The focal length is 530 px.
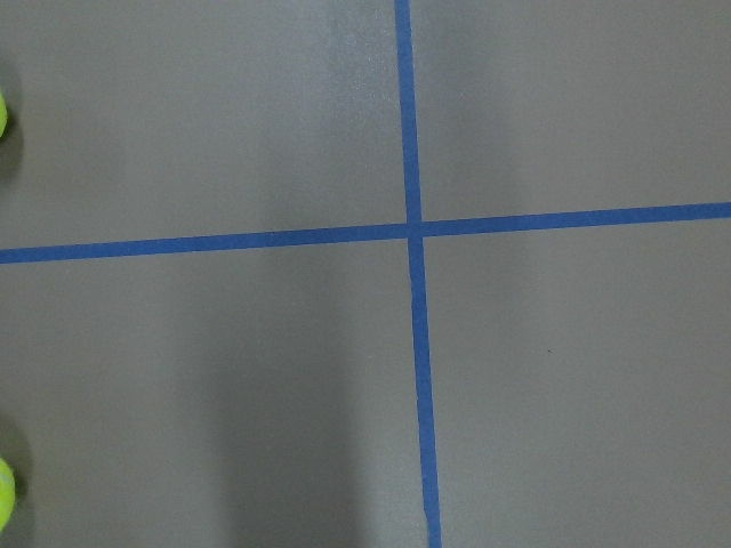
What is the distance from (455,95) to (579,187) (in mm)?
103

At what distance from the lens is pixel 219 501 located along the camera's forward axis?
0.346m

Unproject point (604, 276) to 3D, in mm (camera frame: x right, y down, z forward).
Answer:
(155, 3, 342)

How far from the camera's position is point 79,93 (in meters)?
0.367

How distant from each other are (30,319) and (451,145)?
30.9 centimetres

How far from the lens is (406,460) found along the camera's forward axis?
342 millimetres

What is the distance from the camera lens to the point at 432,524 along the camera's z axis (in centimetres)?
33.9

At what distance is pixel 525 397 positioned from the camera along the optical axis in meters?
0.340

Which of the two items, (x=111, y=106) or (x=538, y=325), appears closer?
(x=538, y=325)

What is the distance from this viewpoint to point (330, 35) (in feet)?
1.180

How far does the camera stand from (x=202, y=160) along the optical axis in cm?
35.9

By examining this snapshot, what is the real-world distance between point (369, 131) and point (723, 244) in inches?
9.50

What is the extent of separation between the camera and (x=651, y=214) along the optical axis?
342mm

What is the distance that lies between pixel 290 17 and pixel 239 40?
0.039 meters

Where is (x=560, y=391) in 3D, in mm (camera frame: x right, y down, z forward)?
(125, 77, 339)

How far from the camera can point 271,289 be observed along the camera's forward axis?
35.2cm

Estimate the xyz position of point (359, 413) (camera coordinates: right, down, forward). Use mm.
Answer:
(-4, 93, 345)

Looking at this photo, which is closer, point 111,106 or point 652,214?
point 652,214

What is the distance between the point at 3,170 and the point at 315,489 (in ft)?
1.006

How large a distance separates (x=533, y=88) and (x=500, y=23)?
0.164 ft

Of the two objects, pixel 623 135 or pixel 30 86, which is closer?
pixel 623 135
